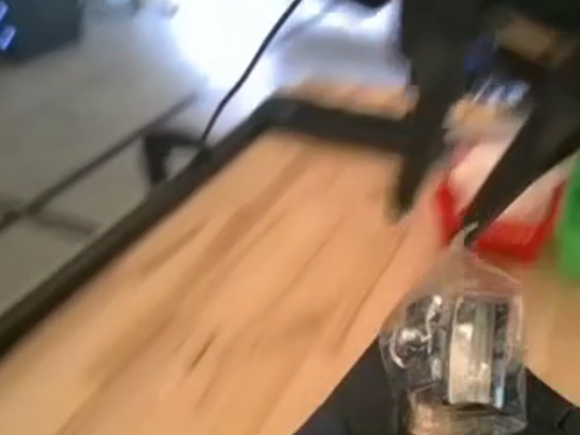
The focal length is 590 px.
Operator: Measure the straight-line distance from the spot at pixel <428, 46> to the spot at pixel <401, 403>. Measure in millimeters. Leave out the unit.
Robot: 140
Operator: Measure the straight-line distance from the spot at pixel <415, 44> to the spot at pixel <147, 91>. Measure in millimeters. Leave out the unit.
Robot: 3159
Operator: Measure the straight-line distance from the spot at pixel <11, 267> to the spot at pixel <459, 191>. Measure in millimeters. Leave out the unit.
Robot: 1884
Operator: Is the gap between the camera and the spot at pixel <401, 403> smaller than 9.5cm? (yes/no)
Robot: Yes.
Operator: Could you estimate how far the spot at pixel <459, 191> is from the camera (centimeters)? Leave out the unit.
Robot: 54.1
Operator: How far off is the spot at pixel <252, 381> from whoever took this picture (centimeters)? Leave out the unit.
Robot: 45.1
